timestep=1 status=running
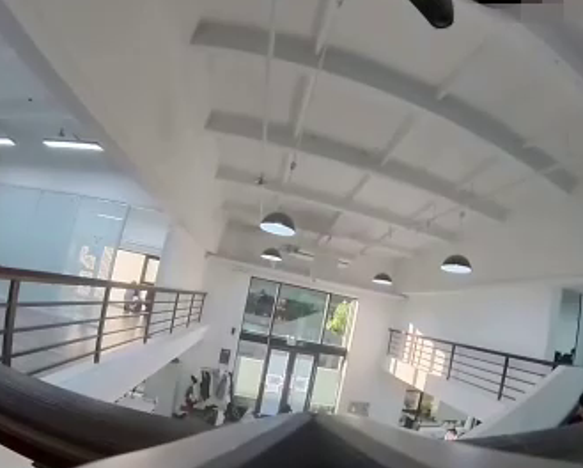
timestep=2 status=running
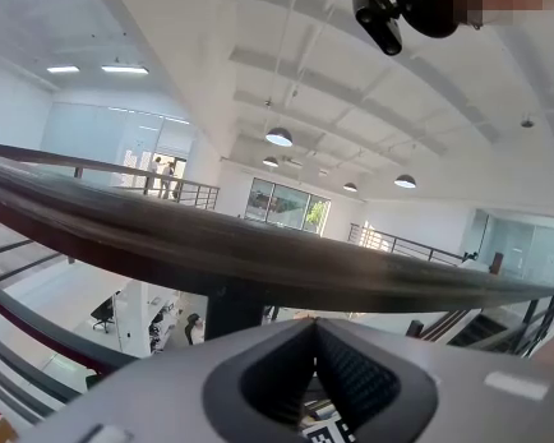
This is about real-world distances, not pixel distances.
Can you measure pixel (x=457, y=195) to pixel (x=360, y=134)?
approx. 2.87m

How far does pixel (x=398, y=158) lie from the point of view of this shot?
approx. 4.73m

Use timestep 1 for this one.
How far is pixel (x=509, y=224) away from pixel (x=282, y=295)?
approx. 5.52m

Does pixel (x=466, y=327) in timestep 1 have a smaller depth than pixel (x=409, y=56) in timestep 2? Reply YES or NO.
NO

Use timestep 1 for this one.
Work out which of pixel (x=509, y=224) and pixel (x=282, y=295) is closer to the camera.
pixel (x=509, y=224)

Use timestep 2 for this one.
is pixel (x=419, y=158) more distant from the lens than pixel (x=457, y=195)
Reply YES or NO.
YES

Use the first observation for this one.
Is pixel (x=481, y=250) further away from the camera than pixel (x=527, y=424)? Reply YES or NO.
YES

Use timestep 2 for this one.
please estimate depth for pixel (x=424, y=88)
approx. 2.31m

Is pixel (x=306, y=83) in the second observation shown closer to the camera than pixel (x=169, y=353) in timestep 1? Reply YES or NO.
YES

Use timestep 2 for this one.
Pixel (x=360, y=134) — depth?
approx. 4.56m

